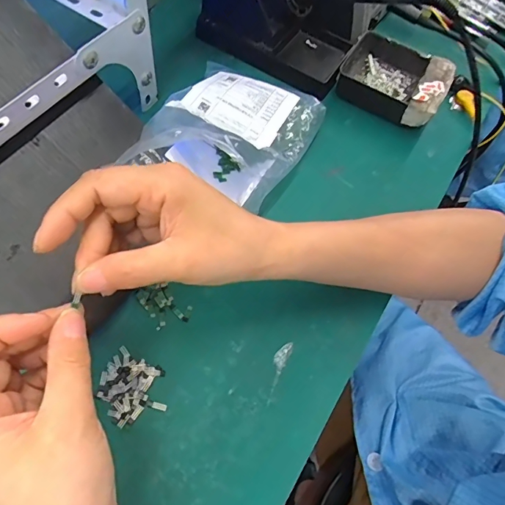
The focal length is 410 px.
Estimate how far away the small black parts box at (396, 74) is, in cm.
40.2
